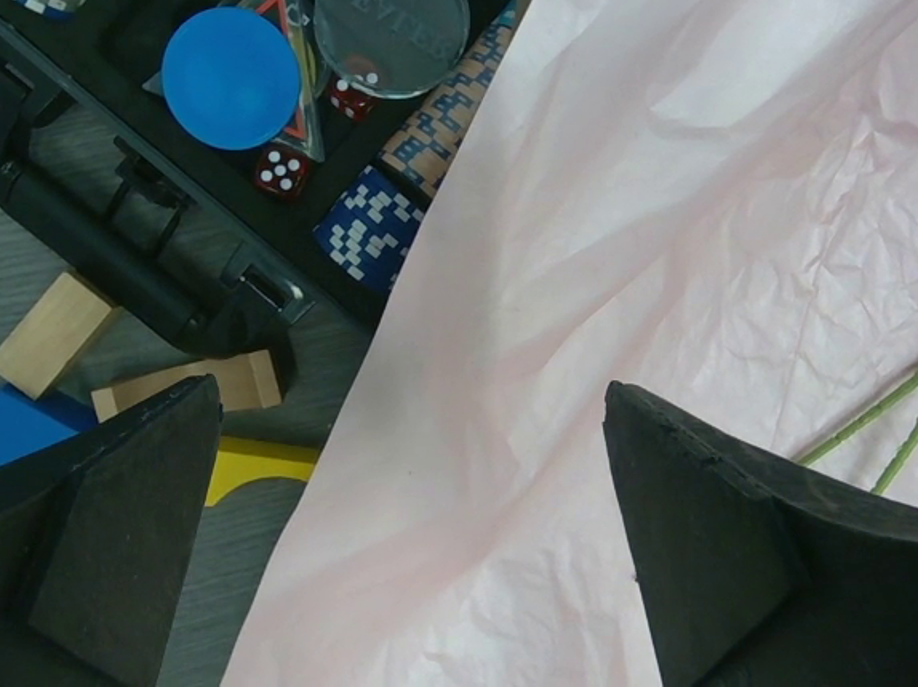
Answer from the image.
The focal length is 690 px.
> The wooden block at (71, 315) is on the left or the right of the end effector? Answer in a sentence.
To grasp the wooden block at (71, 315), the jaws have to slide left.
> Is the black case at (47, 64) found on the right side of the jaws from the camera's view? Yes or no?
No.
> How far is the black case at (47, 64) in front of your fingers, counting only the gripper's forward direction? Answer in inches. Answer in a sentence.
The gripper's remaining advance to be level with the black case at (47, 64) is 5.6 in.
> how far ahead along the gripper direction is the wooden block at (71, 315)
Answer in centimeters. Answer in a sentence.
Only counting the approach direction, the wooden block at (71, 315) is forward of the fingertip plane by 9.6 cm.
